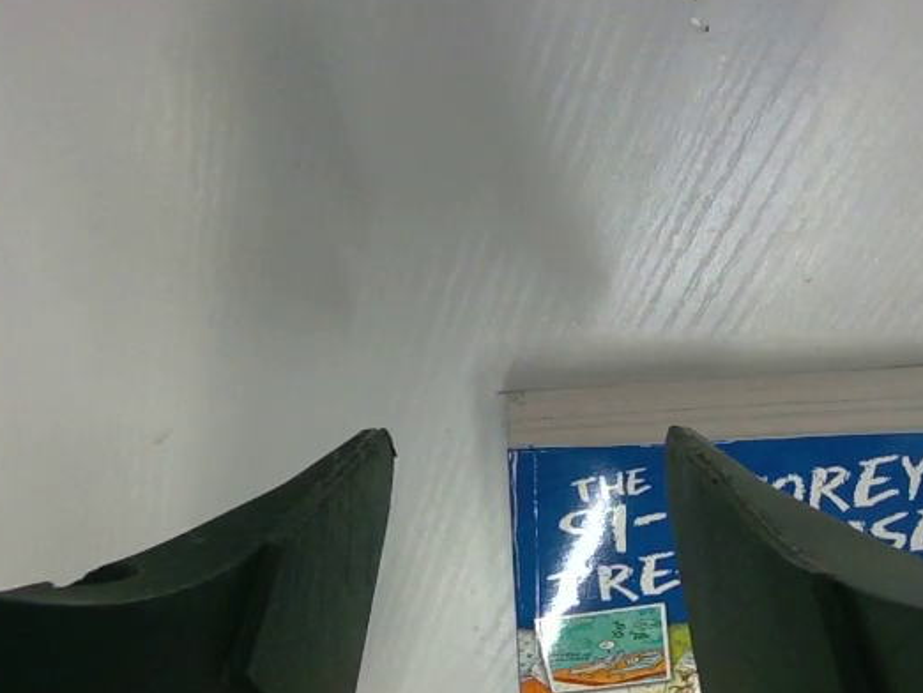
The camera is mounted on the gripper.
Prompt: Which side would I find the blue book on relative to my fingers, left or right?
[A] right
[B] left
Response: A

Prompt: From the fingertips, how far forward (along the gripper axis) is the blue book? Answer in mm.
Response: 9 mm

